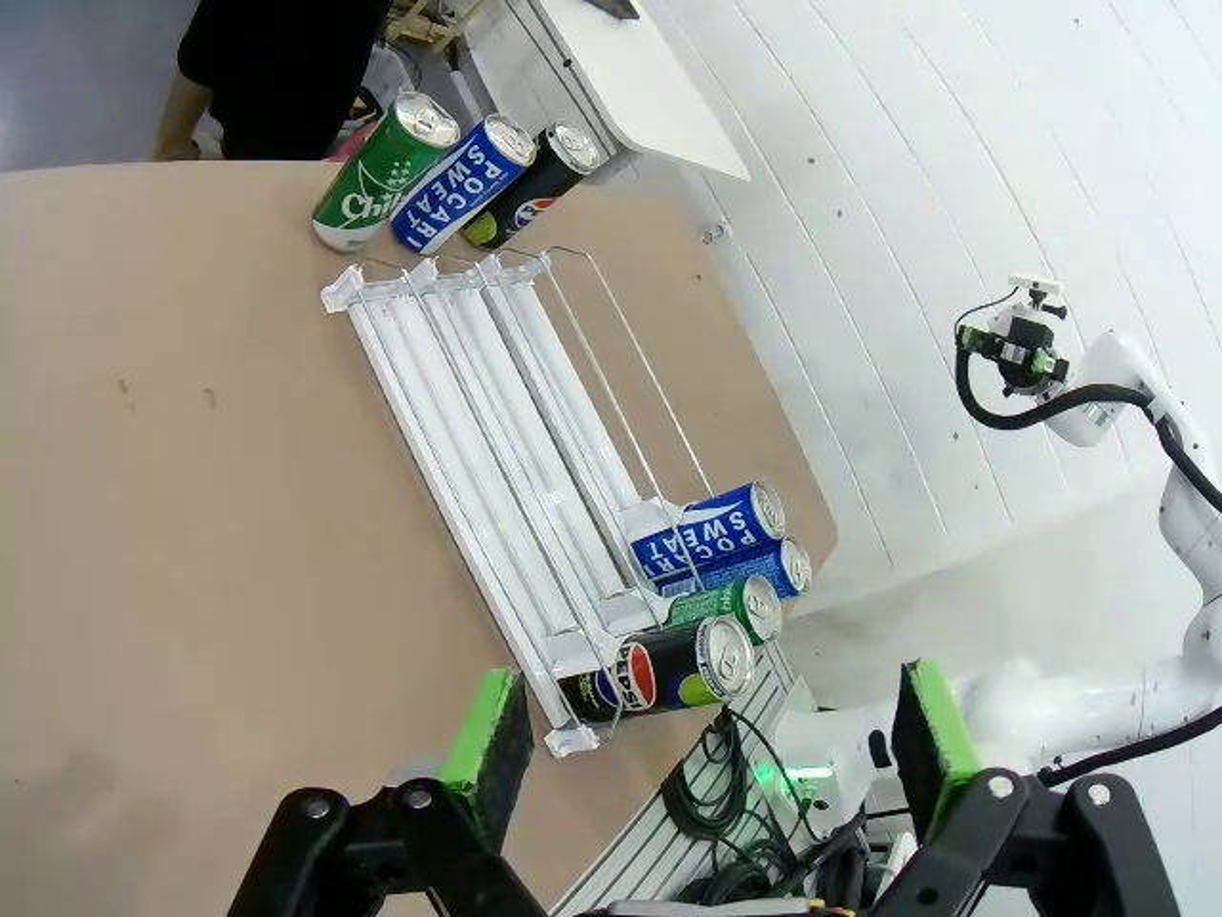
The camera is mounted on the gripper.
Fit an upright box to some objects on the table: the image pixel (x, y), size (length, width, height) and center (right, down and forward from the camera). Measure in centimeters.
1. white wire can rack: [516, 459], [38.5, 25.9, 4.1], [-4.7, 0.3, 56.2] cm

